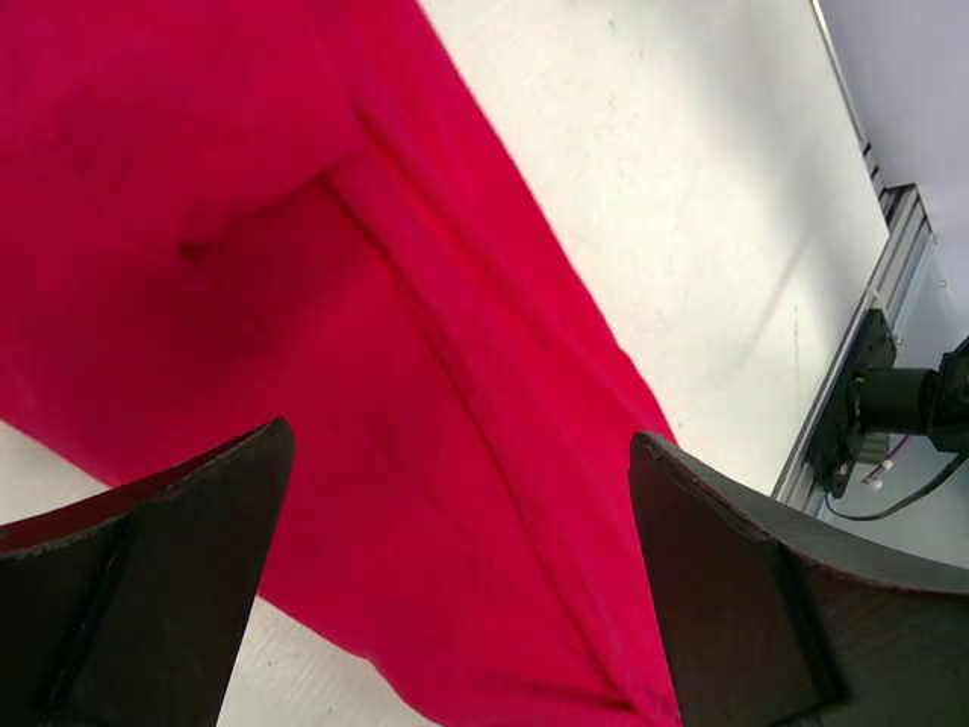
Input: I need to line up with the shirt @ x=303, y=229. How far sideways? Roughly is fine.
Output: About 0.07 m to the left.
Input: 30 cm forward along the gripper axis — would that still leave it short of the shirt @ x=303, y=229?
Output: nope
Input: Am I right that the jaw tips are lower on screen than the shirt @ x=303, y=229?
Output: Yep.
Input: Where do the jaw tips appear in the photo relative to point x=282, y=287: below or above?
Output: In the photo, the jaw tips are below point x=282, y=287.
